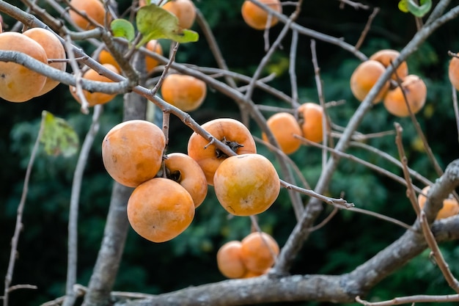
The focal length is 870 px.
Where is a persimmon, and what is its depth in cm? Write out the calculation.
Position in the image: (224, 135)
Edge pixels: (193, 158), (247, 128)
Apparent size = sqrt((247 - 193)^2 + (158 - 128)^2) = 62 px
Physical size: about 7.1 cm
Distance from the camera = focal length * physical size / apparent size = 870 * 7.1 / 62 = 99.6 cm
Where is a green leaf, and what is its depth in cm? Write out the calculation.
Position in the image: (161, 26)
Edge pixels: (136, 17), (197, 39)
Apparent size = sqrt((197 - 136)^2 + (39 - 17)^2) = 65 px
Physical size: about 6.2 cm
Distance from the camera = focal length * physical size / apparent size = 870 * 6.2 / 65 = 83.0 cm
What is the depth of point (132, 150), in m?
0.927
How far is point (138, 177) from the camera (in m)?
0.941
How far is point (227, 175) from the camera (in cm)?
92.5
